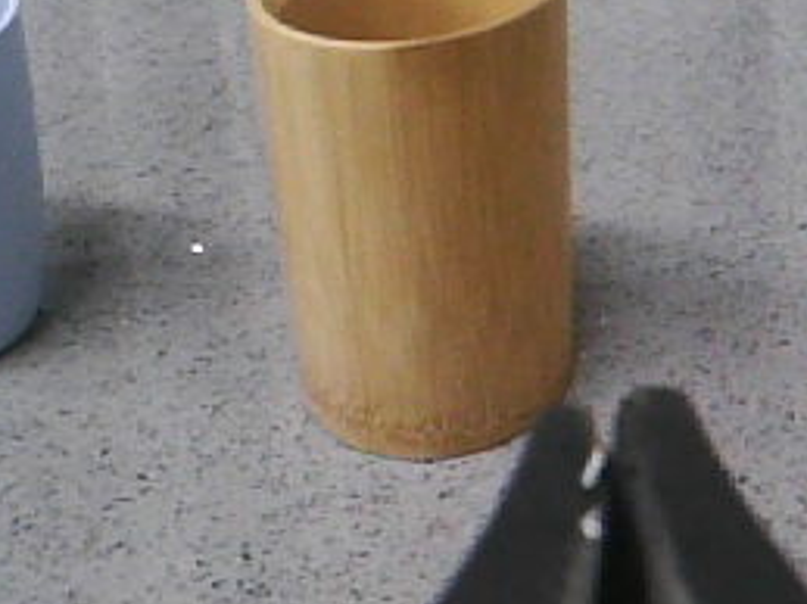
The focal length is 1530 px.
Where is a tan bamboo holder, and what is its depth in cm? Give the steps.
Position in the image: (462, 372)
Edges: (279, 189), (569, 183)
Span in the image = √((569 - 279)² + (189 - 183)²) = 290 px
Real span ≈ 7.4 cm
Distance = focal length · real span / span in the image = 1530 · 7.4 / 290 = 39.0 cm
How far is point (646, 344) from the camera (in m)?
0.462
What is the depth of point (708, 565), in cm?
8.7
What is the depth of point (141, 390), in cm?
44.6
